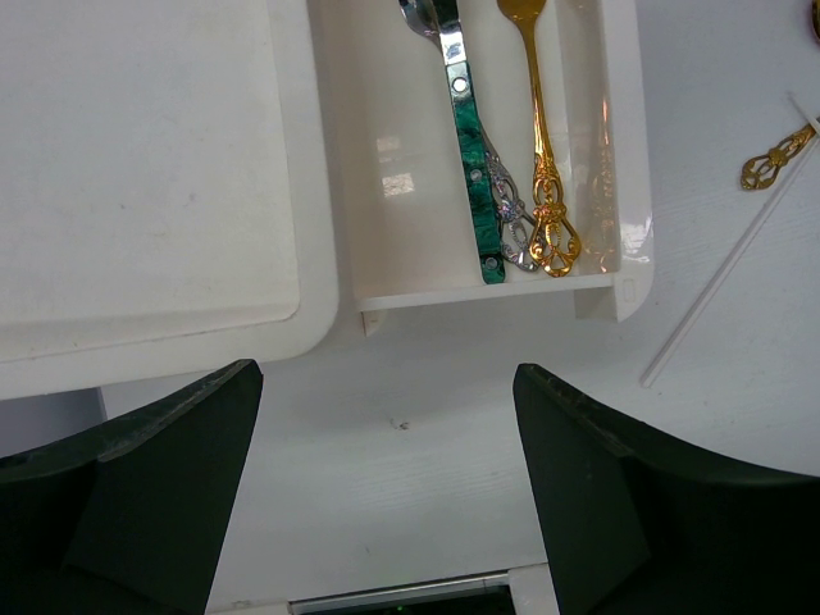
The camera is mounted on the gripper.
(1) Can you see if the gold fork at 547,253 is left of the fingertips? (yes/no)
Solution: No
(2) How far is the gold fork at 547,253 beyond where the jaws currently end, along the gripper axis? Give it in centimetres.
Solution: 10.7 cm
